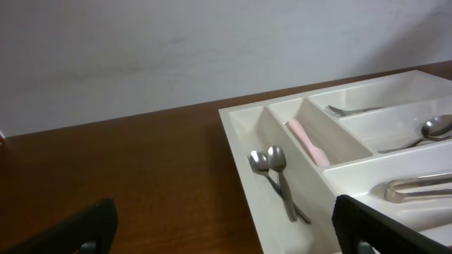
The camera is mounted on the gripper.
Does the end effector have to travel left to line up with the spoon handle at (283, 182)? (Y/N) N.
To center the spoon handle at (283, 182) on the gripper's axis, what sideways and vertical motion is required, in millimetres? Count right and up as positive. [82, -142]
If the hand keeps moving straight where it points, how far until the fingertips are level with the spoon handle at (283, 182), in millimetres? 189
